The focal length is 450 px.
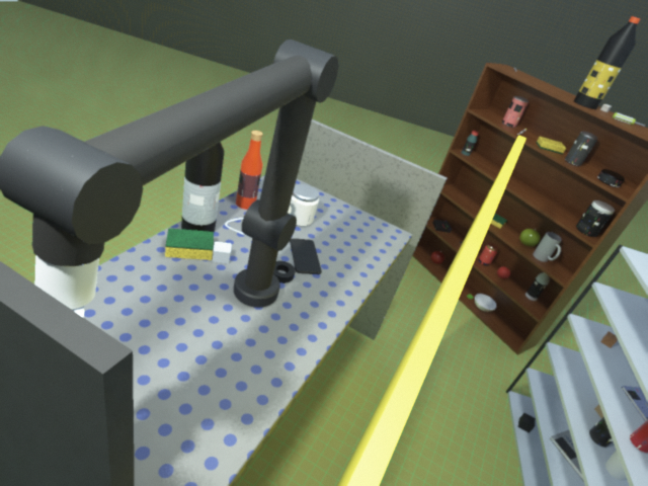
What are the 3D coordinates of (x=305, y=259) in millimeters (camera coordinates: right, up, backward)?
(-50, -44, -1183)

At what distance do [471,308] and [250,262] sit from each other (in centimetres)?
158.0

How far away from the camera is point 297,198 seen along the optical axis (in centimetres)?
127.1

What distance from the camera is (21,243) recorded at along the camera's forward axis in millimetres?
1878

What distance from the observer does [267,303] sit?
3.321 feet

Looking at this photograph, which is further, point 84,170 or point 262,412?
point 262,412

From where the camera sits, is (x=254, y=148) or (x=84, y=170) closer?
(x=84, y=170)

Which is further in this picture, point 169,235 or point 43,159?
point 169,235

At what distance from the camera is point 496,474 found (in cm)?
154.1

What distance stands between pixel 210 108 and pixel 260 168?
0.735 metres

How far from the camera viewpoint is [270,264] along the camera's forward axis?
0.973m

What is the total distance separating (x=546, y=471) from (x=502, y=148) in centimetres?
137.4

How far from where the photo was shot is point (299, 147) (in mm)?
825

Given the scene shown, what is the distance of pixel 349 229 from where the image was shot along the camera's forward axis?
137.2cm

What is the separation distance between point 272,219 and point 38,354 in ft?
2.119

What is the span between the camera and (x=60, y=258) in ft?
1.358

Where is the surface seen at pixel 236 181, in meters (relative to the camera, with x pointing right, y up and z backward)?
(-0.532, 0.372, -2.710)
